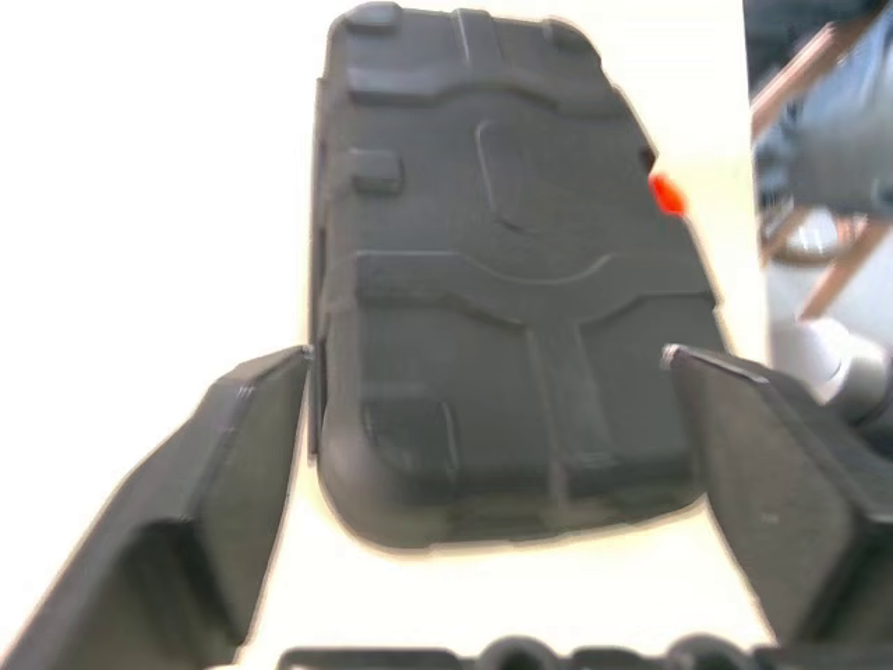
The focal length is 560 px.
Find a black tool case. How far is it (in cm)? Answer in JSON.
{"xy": [507, 279], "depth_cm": 17.9}
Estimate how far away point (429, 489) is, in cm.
14.5
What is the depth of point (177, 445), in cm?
6.6
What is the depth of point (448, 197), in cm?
19.5
